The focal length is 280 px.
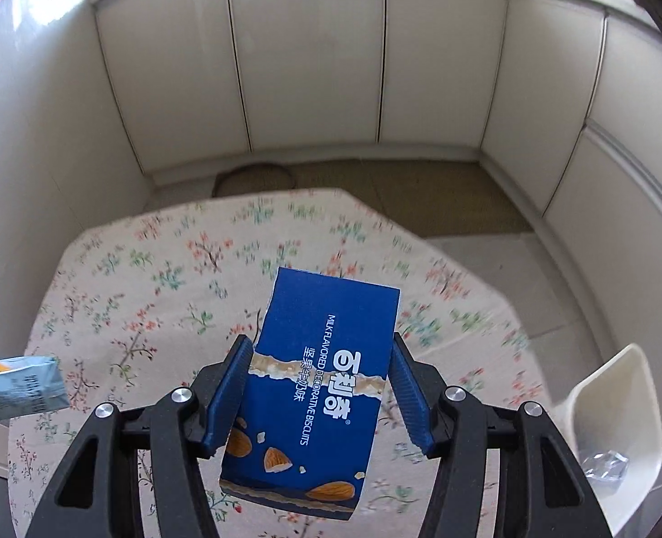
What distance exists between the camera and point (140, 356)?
201 mm

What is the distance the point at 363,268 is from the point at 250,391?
0.200 m

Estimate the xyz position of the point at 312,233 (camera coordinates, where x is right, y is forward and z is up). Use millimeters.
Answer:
(-20, 299, 38)

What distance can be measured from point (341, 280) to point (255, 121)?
2.508ft

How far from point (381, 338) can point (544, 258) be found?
80.1 centimetres

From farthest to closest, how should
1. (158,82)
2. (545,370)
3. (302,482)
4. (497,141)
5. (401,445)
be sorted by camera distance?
(497,141) > (158,82) > (545,370) > (401,445) > (302,482)

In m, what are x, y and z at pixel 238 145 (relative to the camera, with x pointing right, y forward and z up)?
(-0.279, 0.763, 0.380)

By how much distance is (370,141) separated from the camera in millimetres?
819

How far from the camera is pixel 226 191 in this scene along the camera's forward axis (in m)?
0.790

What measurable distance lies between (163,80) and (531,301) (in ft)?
3.661

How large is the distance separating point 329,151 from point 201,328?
30.09 inches

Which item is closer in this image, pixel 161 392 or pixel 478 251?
pixel 161 392

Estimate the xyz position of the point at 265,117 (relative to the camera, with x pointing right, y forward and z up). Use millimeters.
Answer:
(-186, 706, 437)

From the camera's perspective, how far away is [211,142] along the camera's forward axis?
0.736 m

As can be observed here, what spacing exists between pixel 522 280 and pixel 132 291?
30.45 inches

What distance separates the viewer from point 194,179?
84.2 cm

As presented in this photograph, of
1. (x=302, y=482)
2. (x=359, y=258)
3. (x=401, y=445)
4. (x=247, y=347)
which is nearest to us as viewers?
(x=302, y=482)

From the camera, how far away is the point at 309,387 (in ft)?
0.309

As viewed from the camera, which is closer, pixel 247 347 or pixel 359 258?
pixel 247 347

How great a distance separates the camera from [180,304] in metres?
0.235

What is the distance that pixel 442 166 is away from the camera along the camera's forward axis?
2.916ft

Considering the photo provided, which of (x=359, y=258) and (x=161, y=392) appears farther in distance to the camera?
(x=359, y=258)

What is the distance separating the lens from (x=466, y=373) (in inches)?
8.12
